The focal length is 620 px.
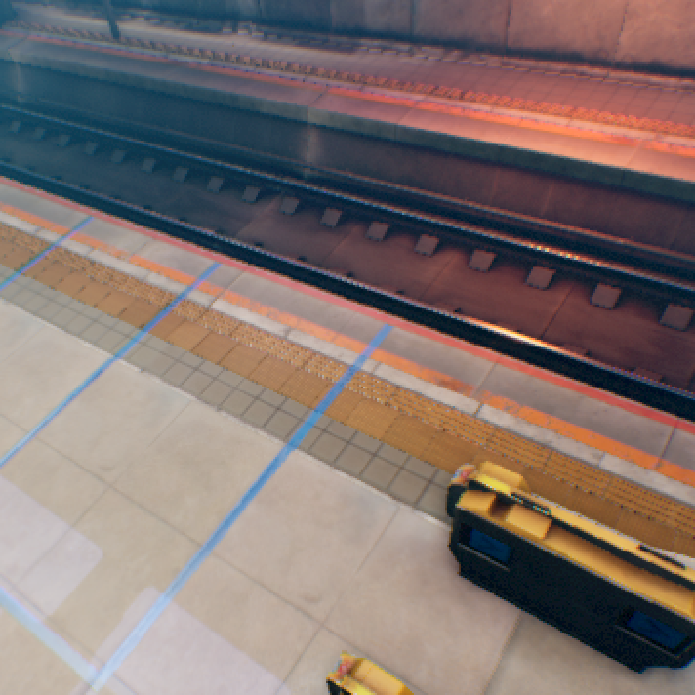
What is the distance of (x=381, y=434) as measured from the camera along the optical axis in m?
7.36

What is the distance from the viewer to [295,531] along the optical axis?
6483mm

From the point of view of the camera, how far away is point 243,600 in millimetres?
5968

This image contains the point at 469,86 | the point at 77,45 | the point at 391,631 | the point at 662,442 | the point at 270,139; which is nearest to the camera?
the point at 391,631

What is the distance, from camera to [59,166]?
1496 cm

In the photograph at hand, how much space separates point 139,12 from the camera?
57.4ft

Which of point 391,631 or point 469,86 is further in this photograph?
point 469,86

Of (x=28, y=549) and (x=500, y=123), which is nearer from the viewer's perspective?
(x=28, y=549)

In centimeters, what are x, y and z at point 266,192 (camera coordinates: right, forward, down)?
(-178, 1337, -319)

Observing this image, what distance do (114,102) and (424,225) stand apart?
9340 millimetres

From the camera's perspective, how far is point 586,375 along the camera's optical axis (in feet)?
30.3

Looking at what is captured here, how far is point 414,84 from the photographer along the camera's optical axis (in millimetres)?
13302

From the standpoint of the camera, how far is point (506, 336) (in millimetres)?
9580

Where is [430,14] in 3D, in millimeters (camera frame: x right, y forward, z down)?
(1531, 13669, -6594)

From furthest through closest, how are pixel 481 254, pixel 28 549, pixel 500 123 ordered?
pixel 500 123, pixel 481 254, pixel 28 549

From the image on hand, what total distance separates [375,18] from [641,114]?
5898mm

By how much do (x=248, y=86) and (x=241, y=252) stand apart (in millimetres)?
4508

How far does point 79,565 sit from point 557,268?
28.0 feet

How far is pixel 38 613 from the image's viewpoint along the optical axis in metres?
5.91

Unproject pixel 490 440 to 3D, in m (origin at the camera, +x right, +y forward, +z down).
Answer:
(1.56, 7.22, 1.08)

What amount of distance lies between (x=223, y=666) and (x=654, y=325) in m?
7.96

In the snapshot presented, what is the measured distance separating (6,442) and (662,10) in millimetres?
12352

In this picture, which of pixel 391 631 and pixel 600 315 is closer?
pixel 391 631
